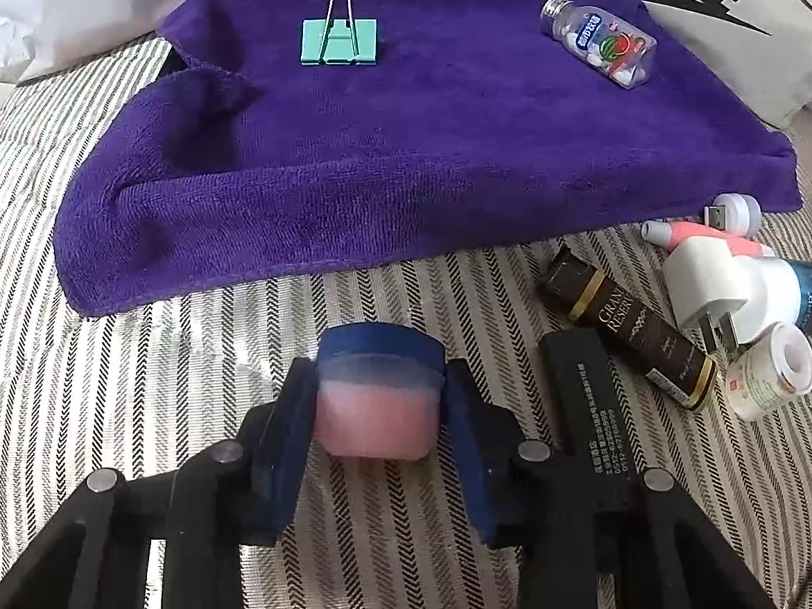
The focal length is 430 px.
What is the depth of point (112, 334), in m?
0.129
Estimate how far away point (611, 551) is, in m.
0.057
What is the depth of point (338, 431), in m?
0.103
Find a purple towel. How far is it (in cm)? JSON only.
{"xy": [264, 183], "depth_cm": 12.1}
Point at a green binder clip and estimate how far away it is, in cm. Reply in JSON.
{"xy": [333, 41], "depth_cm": 21.0}
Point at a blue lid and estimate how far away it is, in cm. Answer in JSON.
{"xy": [391, 339], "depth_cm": 11.0}
